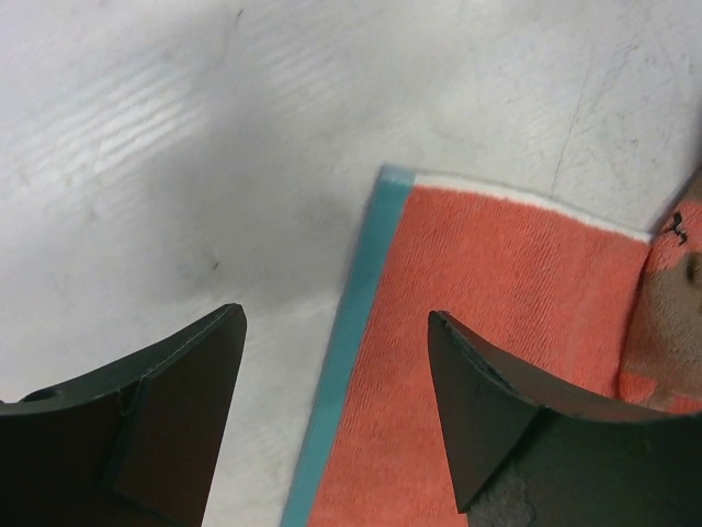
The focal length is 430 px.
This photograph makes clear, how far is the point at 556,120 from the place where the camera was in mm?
183

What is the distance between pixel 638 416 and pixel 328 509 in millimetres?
207

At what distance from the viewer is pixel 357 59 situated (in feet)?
0.506

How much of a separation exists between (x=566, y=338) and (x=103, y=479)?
223 millimetres

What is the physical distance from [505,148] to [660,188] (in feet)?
0.305

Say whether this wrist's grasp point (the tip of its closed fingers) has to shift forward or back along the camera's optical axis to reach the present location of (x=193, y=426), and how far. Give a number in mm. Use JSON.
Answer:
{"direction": "back", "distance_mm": 44}

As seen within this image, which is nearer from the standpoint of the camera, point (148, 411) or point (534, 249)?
point (148, 411)

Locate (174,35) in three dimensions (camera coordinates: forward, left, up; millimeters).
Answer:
(138, 56, 75)

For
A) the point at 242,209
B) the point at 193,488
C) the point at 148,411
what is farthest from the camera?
the point at 242,209

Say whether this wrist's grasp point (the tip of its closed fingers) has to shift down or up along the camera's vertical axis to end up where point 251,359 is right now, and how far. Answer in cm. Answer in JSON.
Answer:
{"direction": "down", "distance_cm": 2.2}

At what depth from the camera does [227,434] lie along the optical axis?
0.196 metres

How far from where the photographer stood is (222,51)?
14.3 centimetres

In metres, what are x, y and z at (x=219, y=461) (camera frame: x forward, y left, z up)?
(0.200, 0.060, -0.090)

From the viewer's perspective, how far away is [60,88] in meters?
0.135

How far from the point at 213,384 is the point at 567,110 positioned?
176 millimetres

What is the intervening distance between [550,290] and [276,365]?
0.451 ft

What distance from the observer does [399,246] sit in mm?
184

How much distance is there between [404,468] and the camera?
0.232 meters

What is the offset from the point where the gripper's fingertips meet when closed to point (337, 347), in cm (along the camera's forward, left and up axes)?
(4.5, 0.0, -1.8)

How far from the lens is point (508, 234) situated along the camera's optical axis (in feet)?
0.641

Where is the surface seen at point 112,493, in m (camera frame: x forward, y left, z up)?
(0.071, 0.039, -0.037)

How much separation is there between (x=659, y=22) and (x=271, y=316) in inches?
8.04

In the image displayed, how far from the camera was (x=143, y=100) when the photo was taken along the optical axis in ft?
0.465

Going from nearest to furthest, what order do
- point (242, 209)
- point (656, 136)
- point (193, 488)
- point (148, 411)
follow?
point (148, 411), point (193, 488), point (242, 209), point (656, 136)

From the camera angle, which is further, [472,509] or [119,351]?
[119,351]

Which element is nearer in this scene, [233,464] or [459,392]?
[459,392]

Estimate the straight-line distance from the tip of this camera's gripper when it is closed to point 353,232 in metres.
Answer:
0.043
